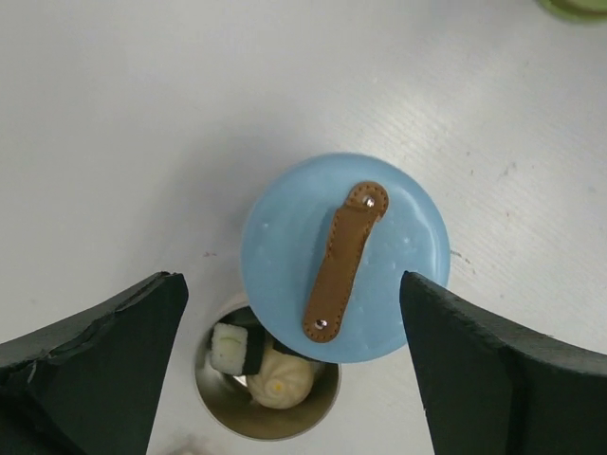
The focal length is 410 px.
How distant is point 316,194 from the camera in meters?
0.202

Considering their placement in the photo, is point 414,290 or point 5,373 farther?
point 414,290

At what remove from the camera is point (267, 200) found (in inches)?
8.11

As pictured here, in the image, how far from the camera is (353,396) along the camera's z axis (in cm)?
38.4

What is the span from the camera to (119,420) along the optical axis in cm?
9.8

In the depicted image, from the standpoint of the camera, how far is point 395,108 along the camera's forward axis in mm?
353

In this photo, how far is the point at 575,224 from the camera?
1.179 ft

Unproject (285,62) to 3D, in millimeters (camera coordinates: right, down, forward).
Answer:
(-16, -141, 350)

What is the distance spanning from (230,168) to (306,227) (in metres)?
0.181

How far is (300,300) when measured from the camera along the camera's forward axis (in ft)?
0.671

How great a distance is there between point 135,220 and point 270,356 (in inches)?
6.80

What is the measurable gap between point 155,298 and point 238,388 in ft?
0.923

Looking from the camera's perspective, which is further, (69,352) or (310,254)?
(310,254)

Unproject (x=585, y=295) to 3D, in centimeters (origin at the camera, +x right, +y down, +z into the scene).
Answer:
(24.9, 6.0, 36.6)

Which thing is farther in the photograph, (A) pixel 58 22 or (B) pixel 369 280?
(A) pixel 58 22

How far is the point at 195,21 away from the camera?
13.72 inches

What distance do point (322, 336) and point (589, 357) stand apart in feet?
0.452

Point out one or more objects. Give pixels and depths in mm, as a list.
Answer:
- sushi block (231, 348): 342 mm
- pale dumpling (287, 381): 341 mm
